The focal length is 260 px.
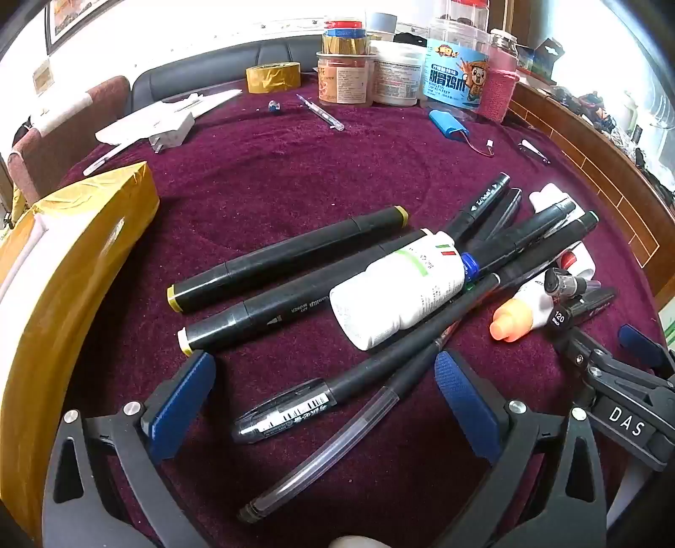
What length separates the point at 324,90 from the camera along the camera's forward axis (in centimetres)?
29.4

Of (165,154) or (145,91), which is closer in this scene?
(165,154)

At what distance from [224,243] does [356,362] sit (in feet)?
0.349

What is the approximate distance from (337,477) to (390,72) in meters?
0.432

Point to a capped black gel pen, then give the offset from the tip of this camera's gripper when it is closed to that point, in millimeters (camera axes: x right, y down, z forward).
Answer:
(287, 413), offset (-14, 17, -43)

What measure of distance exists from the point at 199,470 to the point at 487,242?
17.6 centimetres

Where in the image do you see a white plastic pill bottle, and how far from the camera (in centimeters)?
[397,291], 9.9 centimeters

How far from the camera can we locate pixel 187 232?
161 mm

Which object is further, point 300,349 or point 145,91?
point 145,91

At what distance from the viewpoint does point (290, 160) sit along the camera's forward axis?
8.34 inches

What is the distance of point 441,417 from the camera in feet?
0.307

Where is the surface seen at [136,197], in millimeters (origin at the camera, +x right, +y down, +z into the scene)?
(-132, -56, 142)

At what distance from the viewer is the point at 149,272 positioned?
14.0cm

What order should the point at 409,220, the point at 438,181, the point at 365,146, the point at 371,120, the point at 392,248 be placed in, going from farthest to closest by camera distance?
the point at 371,120
the point at 365,146
the point at 438,181
the point at 409,220
the point at 392,248

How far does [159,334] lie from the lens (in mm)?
116

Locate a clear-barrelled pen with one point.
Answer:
[321, 451]

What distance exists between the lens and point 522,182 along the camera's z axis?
0.688 ft

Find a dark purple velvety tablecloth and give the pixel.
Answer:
(295, 169)

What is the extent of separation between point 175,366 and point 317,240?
9.8 cm

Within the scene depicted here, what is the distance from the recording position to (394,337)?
10.7cm

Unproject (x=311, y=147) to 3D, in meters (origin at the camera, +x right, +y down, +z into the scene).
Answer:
(-0.013, -0.124, 0.227)
